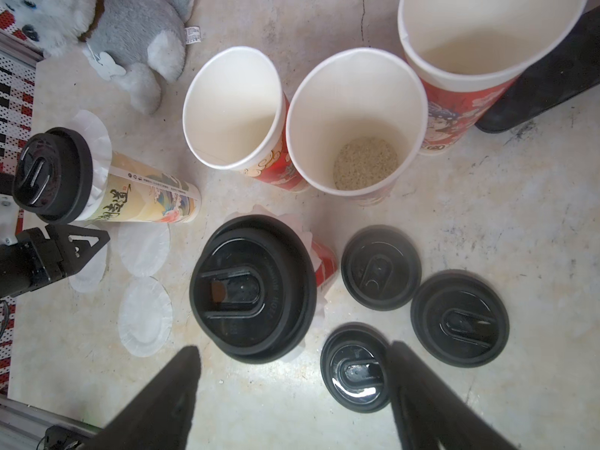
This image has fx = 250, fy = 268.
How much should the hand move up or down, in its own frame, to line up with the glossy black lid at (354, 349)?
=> Down by 16.4 cm
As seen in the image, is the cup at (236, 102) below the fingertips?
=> No
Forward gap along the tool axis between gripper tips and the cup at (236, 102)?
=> Around 20.0 cm
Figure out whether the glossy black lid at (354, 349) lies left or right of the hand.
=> Right
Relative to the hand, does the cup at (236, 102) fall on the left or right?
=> Left
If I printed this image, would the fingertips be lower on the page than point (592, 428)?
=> No
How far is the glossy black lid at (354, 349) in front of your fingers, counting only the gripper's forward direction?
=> Around 13.7 cm
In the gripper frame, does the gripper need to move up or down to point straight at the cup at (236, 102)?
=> Up
